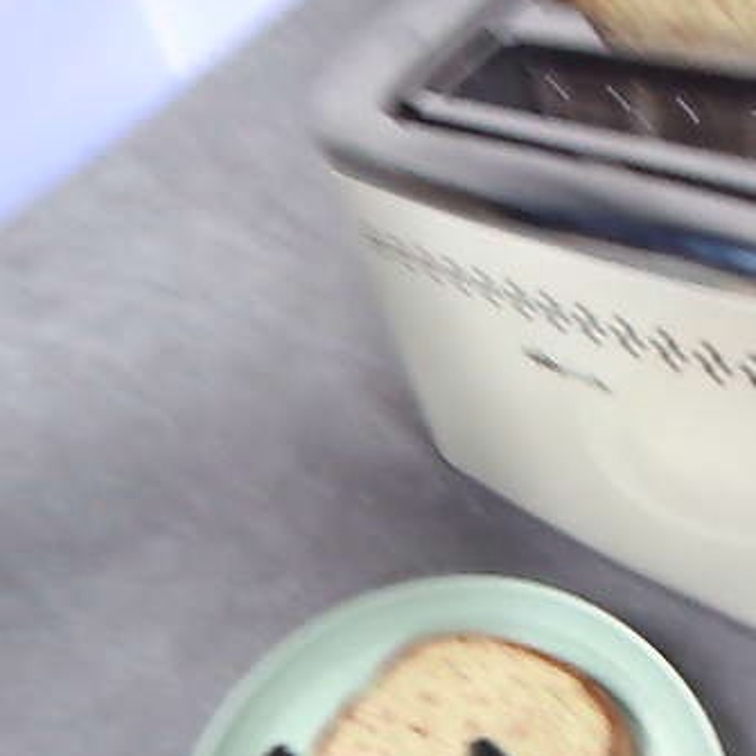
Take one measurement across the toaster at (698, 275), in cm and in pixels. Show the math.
Real span ≈ 18.2 cm
Edge pixels: (698, 55), (698, 599)
Apparent span = 599 - 55 = 544 px
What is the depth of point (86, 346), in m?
0.644
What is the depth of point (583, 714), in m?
0.361
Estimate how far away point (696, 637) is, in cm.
39.1
